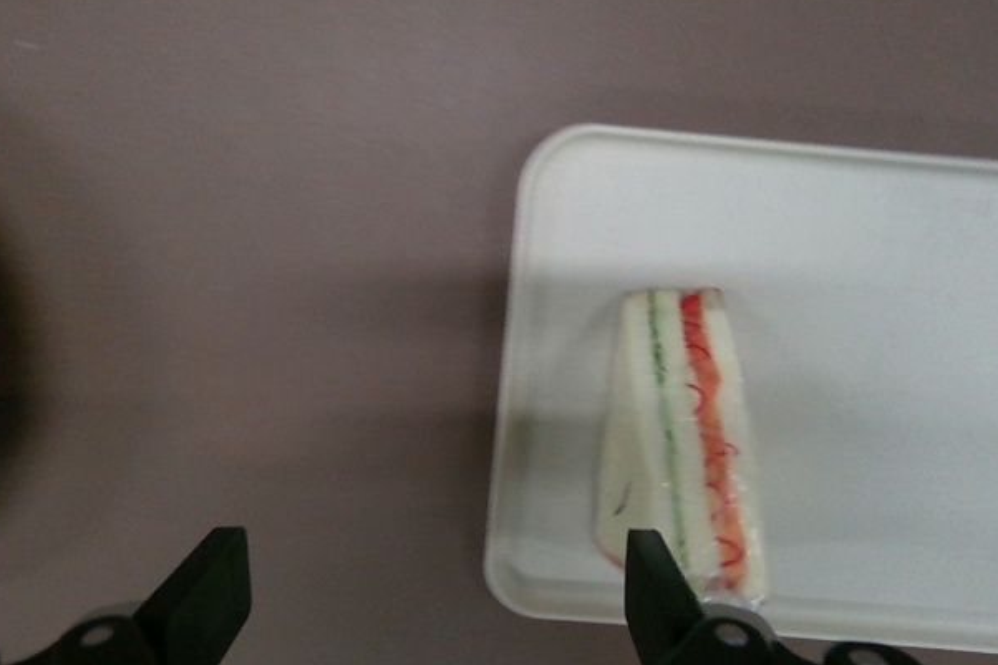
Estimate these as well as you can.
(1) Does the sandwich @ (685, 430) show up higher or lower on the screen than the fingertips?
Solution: Higher
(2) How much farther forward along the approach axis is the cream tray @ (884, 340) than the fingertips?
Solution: About 0.171 m
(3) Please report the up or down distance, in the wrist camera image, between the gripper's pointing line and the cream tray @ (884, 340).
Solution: 0.019 m up
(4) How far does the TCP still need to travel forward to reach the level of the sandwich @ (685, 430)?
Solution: About 0.116 m
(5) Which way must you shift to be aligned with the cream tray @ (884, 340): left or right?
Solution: Right
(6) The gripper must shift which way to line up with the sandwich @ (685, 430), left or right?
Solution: Right
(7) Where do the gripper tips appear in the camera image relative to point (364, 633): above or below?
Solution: Above
